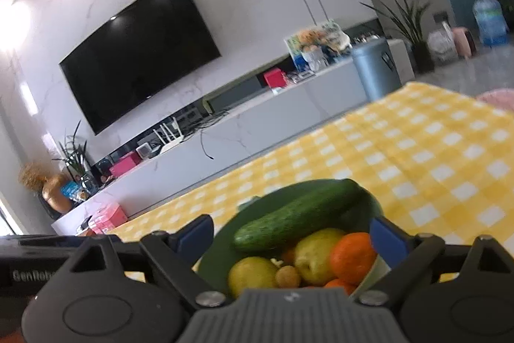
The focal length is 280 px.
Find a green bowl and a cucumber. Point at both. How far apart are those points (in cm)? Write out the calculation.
Green bowl: at (217, 262), depth ≈ 29.2 cm
Cucumber: at (305, 215), depth ≈ 27.3 cm
Gap across the image ≈ 11.7 cm
Depth gap = 29.2 - 27.3 = 1.9 cm
Distance = √(gap across the image² + depth gap²) = √(11.7² + 1.9²) = 11.9 cm
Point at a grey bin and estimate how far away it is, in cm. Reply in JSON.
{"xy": [373, 59], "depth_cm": 155.7}
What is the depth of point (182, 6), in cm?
162.1
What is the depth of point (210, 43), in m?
1.756
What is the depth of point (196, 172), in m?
1.880
